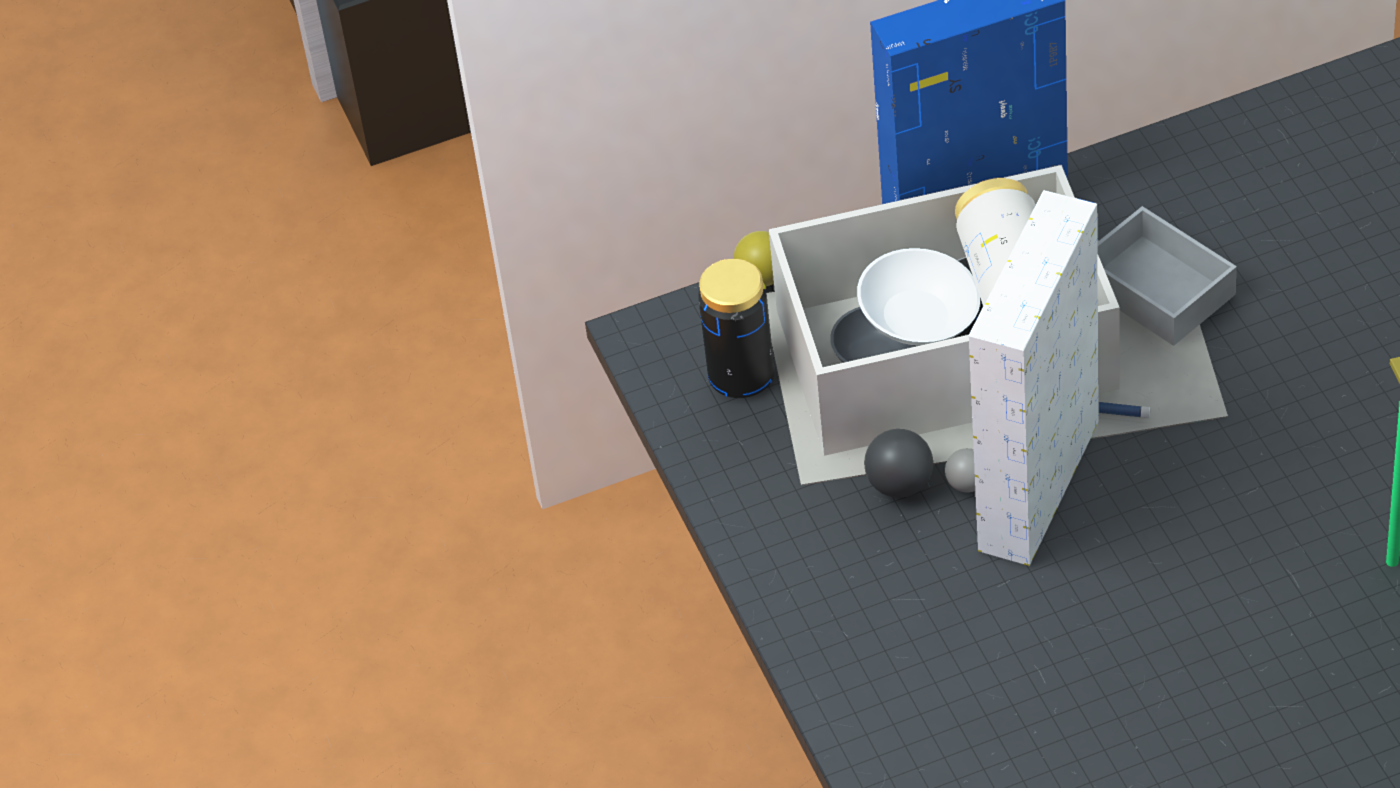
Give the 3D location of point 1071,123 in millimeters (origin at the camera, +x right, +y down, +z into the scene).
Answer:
(431, -314, 4427)

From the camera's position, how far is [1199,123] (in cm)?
399.4

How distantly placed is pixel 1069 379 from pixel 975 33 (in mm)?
364

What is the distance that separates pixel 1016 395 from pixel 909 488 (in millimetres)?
246

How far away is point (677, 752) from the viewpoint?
169.25 inches

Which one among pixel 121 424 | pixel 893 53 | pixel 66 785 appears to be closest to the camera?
pixel 893 53

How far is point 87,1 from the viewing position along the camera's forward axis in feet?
17.095

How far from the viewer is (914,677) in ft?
11.648

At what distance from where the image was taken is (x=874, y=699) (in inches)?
139.27

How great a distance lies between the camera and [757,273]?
371.0 centimetres

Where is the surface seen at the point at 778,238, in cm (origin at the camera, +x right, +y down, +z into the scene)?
(7.7, -15.3, 376.6)

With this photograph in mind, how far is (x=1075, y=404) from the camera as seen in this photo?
142.76 inches

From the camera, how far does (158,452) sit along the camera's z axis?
4.660 m

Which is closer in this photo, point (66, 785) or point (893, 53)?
point (893, 53)

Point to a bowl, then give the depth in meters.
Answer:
(918,296), 3.771 meters

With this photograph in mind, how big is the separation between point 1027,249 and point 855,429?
330 mm

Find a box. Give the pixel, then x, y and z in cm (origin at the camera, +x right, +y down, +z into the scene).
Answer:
(969, 93), at (26.5, -29.5, 375.1)

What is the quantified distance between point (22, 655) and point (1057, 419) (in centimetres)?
146.7
